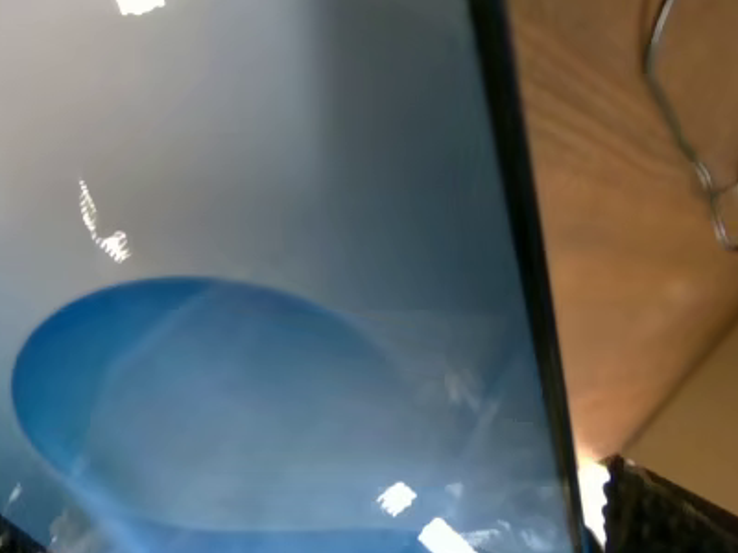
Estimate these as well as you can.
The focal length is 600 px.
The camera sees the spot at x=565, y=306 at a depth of 42.8 cm.
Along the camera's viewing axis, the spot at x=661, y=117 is 35.1 cm out.
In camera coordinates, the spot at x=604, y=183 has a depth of 35.6 cm.
